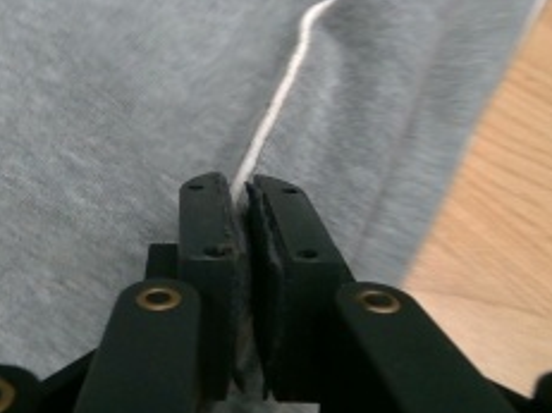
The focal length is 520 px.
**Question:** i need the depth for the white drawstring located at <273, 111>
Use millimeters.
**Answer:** Maybe 123 millimeters.

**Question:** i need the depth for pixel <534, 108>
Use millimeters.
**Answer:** Maybe 171 millimeters.

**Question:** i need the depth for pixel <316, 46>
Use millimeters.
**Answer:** Maybe 138 millimeters.

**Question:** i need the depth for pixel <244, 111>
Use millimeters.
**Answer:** Maybe 121 millimeters.

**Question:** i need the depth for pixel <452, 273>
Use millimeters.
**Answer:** Maybe 140 millimeters.

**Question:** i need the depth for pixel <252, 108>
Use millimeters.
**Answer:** Maybe 122 millimeters.

